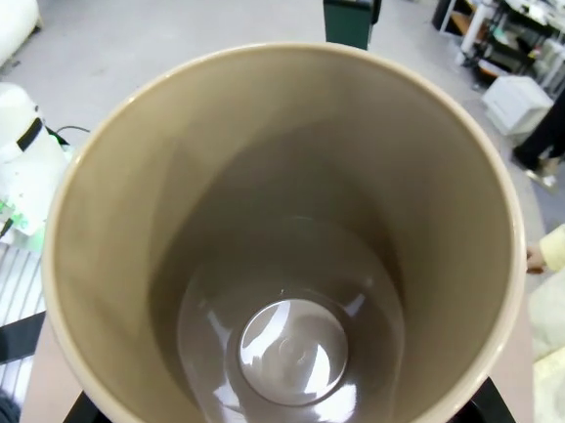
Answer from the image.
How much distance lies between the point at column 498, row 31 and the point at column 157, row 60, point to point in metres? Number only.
2.25
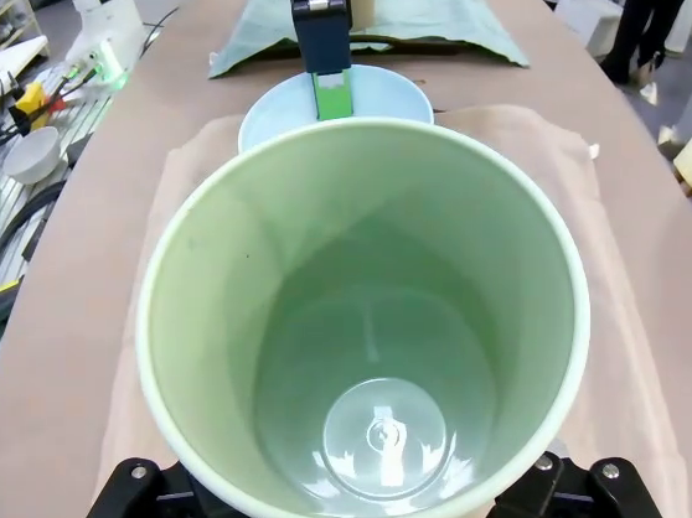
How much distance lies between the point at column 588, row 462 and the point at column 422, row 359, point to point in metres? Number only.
0.13
